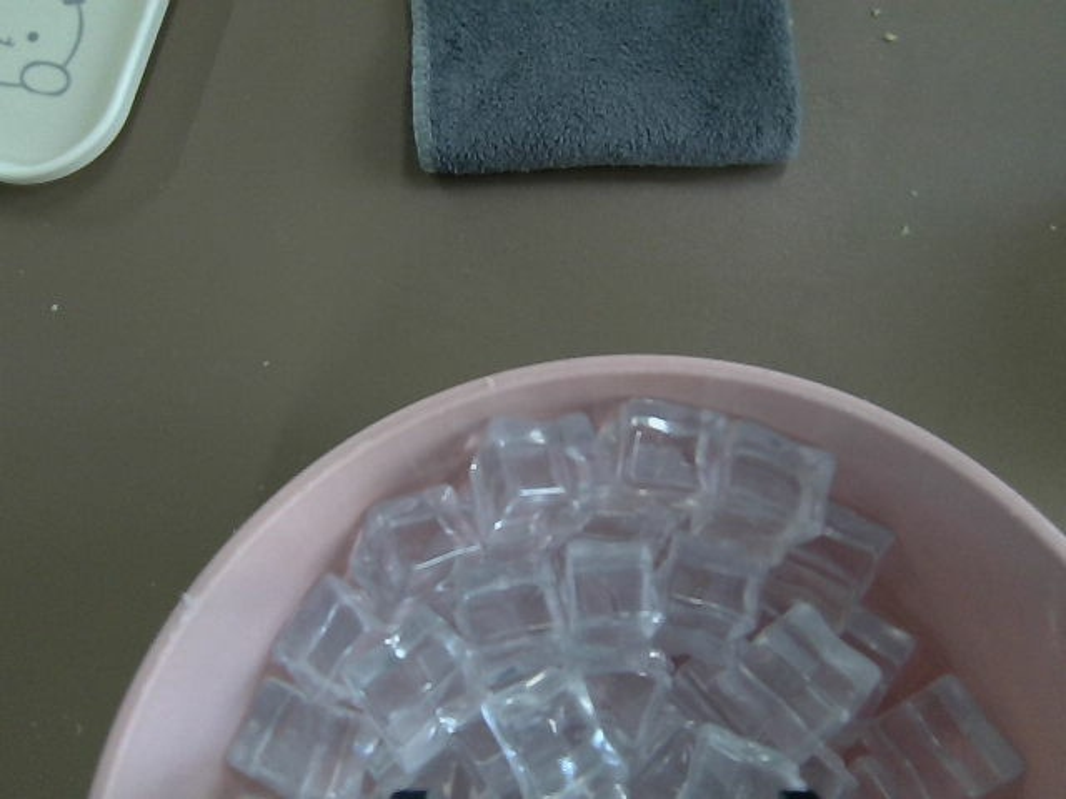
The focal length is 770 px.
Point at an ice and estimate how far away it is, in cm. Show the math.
Pixel: (302, 748)
Endpoints: (244, 725), (364, 771)
Apparent size = √((364 - 244)² + (771 - 725)²) = 129 px
Physical size ≈ 2.8 cm
Depth = focal length · physical size / apparent size = 770 · 2.8 / 129 = 16.7 cm
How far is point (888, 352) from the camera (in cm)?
24.3
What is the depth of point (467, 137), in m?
0.24
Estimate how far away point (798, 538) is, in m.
0.16
